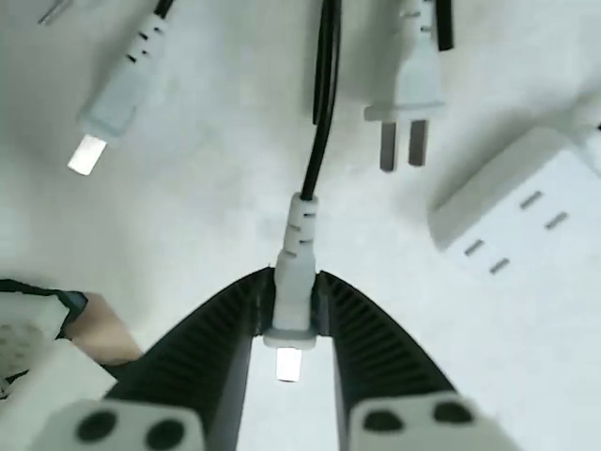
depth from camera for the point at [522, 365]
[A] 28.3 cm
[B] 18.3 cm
[B] 18.3 cm
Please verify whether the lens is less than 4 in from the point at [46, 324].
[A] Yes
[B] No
[B] No
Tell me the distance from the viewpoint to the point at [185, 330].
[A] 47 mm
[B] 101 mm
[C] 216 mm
[B] 101 mm
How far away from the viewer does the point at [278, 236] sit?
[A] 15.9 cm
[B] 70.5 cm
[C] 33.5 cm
[A] 15.9 cm
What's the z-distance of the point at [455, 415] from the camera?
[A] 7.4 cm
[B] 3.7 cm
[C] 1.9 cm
[A] 7.4 cm
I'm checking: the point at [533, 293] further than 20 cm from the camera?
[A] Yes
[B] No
[B] No
